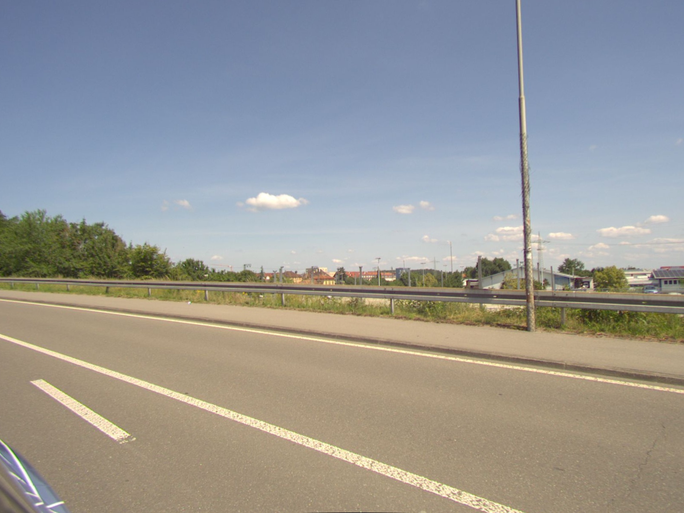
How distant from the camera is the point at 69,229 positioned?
3147 centimetres

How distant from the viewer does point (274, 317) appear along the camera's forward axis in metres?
11.3

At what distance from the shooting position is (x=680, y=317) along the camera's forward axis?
24.0 ft

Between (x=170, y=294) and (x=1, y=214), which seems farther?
(x=1, y=214)

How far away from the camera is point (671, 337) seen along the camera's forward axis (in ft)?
22.5

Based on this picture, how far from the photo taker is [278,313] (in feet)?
39.9

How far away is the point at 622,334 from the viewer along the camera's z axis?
23.7 ft

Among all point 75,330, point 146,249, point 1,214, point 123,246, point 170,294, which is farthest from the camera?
point 1,214

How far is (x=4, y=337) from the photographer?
953cm

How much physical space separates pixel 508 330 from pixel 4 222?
55.9 m

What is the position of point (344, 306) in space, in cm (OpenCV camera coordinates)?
(10, 140, 1217)

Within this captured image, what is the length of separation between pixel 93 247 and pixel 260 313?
20.0 metres

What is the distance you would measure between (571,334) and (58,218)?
39.7 metres

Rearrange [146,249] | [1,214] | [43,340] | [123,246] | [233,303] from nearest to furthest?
[43,340], [233,303], [146,249], [123,246], [1,214]

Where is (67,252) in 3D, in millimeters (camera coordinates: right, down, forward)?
(-19987, -297, 32022)

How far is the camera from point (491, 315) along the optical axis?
30.9 feet

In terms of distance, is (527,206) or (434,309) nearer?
(527,206)

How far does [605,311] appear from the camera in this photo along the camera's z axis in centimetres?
803

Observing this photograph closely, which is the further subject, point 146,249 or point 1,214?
point 1,214

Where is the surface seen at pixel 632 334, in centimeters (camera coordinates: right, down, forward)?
(512, 132, 730)

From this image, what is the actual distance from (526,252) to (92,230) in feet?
111

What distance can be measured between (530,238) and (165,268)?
64.8ft

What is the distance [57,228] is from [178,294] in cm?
1975
